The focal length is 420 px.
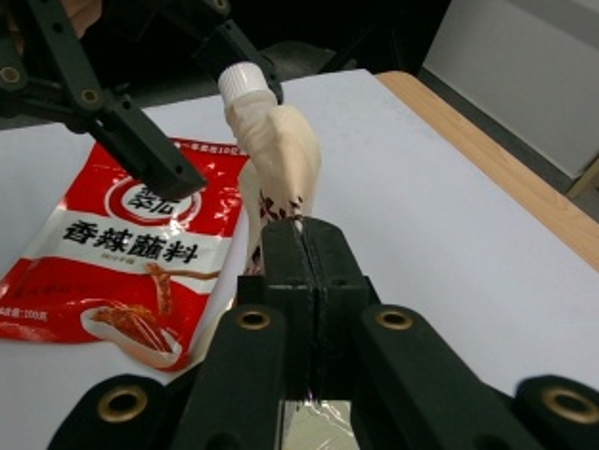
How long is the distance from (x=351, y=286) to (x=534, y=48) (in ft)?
5.201

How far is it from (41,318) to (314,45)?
1.728 m

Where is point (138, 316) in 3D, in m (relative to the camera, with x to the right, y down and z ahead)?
(-0.107, 0.061, 0.268)

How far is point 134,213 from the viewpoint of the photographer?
0.346 m

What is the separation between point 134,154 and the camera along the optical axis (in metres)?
0.143

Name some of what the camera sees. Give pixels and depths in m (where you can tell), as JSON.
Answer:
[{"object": "pouch", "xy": [278, 156]}, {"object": "red packet", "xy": [113, 255], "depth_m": 0.309}]

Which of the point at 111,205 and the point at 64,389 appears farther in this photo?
the point at 111,205

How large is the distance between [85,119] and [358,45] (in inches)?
60.99

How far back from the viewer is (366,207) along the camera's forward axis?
1.327 ft

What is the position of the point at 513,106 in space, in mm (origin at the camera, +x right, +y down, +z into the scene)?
(729, -407, 1491)

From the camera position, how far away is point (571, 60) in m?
1.300

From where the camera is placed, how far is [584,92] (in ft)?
4.263

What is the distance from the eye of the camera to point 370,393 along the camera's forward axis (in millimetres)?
72

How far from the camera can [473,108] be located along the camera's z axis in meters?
1.612

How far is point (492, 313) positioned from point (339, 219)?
0.146 m

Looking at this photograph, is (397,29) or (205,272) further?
(397,29)

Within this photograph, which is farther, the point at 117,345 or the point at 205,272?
the point at 205,272

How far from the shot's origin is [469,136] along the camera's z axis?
0.542 meters
